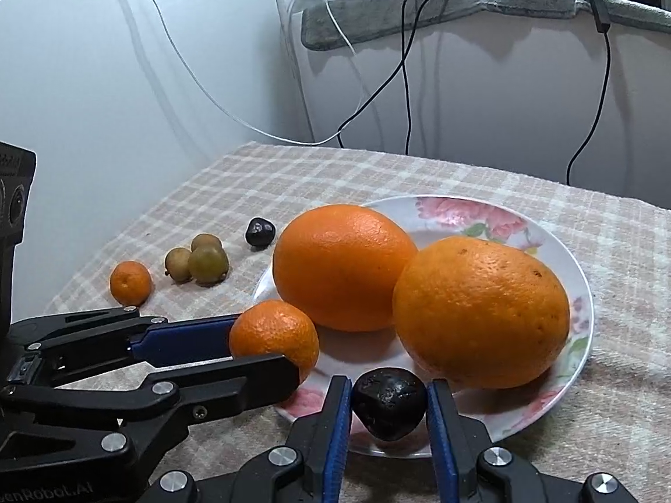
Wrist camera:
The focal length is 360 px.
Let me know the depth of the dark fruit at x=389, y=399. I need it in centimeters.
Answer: 10.9 cm
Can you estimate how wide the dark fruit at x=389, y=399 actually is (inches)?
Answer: 0.9 in
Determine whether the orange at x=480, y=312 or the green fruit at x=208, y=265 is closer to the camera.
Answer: the orange
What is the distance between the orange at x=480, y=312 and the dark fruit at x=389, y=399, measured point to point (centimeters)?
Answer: 4.0 cm
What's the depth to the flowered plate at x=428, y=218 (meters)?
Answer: 0.234 m
